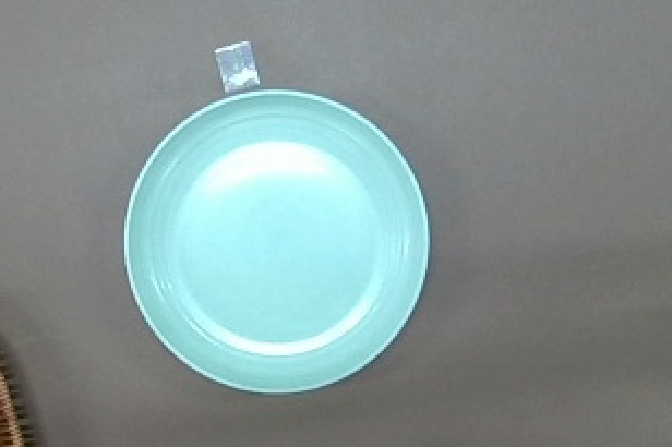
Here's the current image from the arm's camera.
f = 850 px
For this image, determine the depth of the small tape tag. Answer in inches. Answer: About 22.1 inches.
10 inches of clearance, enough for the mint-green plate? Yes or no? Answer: Yes.
